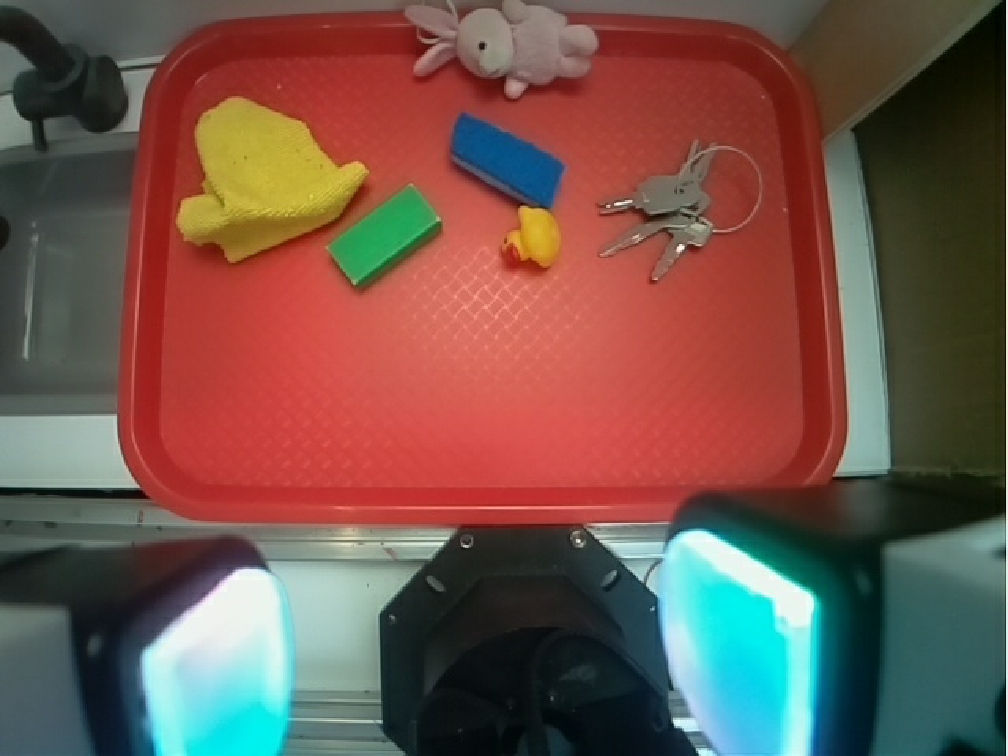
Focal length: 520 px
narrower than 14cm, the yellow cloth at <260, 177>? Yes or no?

Yes

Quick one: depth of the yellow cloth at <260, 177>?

Approximately 26.9cm

